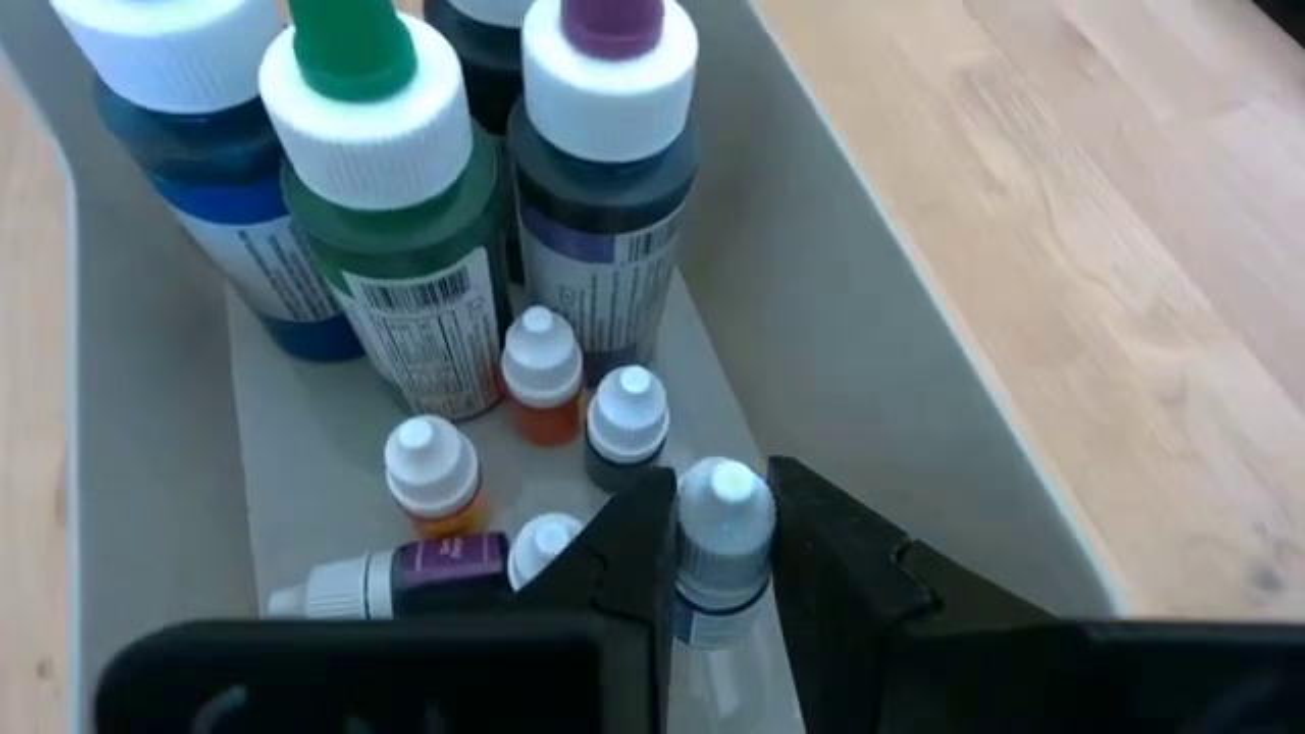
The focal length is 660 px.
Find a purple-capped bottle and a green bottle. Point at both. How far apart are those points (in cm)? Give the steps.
Purple-capped bottle: at (600, 133), depth: about 10.1 cm
Green bottle: at (392, 182), depth: about 9.4 cm
Gap in the image plane: about 3.1 cm
Depth gap = 10.1 - 9.4 = 0.7 cm
Distance = sqrt(gap in the image plane^2 + depth gap^2) = sqrt(3.1^2 + 0.7^2) = 3.2 cm
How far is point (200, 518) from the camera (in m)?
0.135
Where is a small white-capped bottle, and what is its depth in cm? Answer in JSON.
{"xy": [726, 502], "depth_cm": 9.4}
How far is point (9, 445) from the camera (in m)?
0.155
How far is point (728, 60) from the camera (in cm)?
14.1
